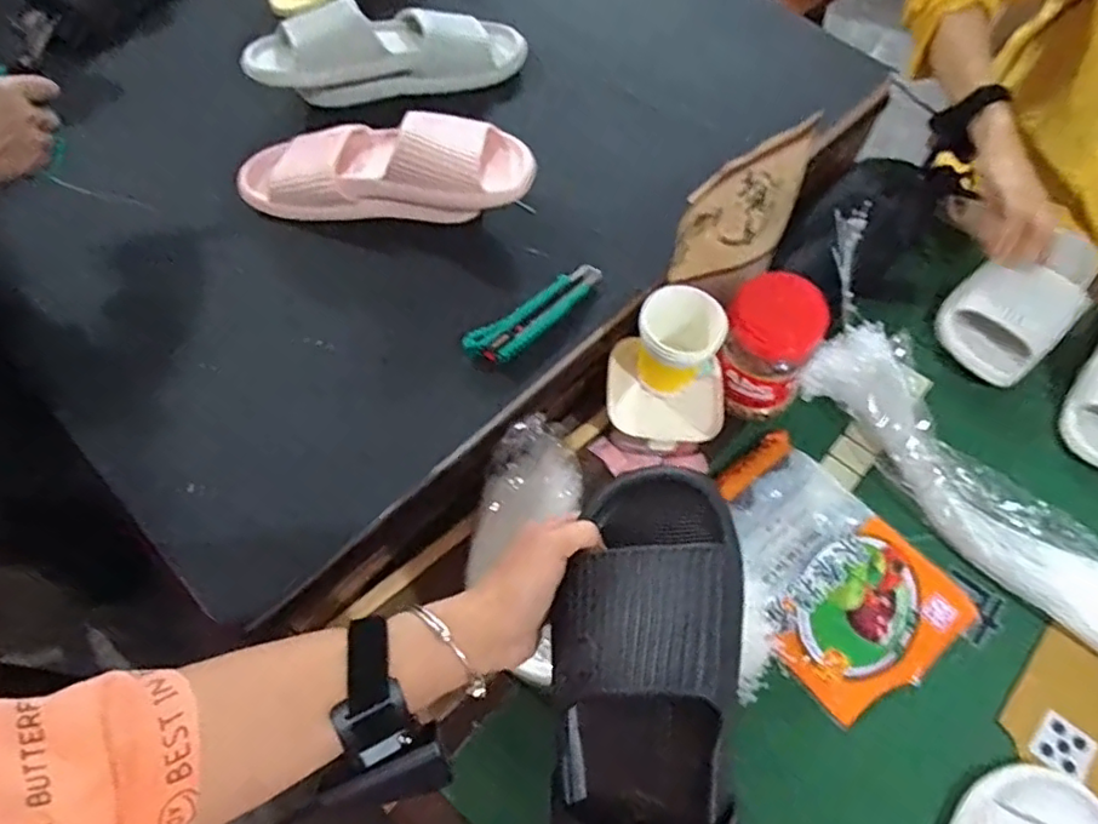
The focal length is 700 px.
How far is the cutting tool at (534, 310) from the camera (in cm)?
66.5
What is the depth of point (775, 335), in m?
0.653
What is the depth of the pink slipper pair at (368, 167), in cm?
71.2
